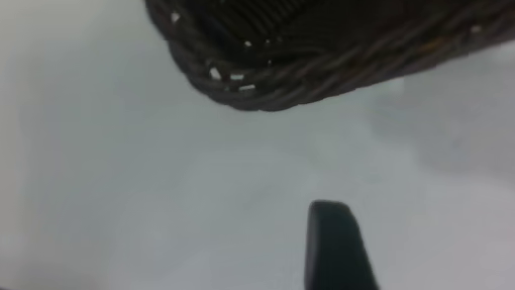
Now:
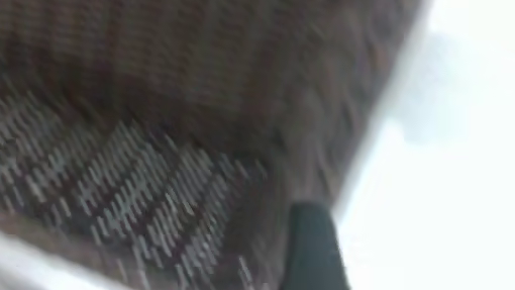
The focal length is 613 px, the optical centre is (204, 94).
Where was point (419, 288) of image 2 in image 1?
out of view
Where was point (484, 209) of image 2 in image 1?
out of view
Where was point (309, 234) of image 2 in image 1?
on the gripper
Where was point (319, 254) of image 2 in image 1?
on the gripper
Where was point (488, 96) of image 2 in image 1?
out of view
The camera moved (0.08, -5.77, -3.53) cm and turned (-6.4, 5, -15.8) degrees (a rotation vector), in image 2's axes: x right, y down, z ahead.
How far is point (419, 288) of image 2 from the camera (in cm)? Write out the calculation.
In image 1: out of view, so can't triangulate
Depth by eye ≈ 31.8 cm
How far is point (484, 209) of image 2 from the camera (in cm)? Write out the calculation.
In image 1: out of view, so can't triangulate
Depth by eye ≈ 29.9 cm
